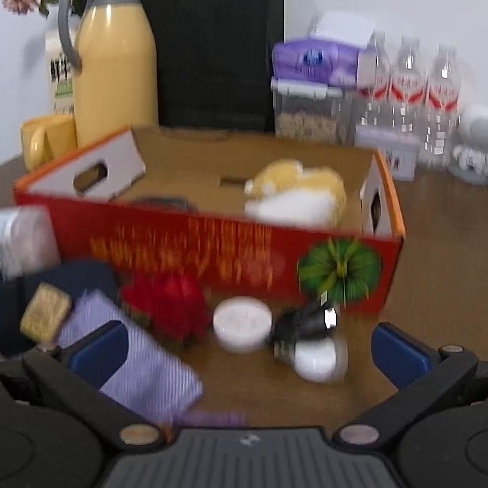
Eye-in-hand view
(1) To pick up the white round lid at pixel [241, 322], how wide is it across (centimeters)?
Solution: 4.0 cm
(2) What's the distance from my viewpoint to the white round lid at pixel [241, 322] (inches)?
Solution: 9.9 in
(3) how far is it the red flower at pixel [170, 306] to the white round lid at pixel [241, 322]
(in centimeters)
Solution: 5.2 cm
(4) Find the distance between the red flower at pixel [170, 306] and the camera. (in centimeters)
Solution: 22.7 cm
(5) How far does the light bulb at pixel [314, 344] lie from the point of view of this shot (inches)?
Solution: 9.0 in
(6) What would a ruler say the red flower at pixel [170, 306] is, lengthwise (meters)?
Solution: 0.059 m
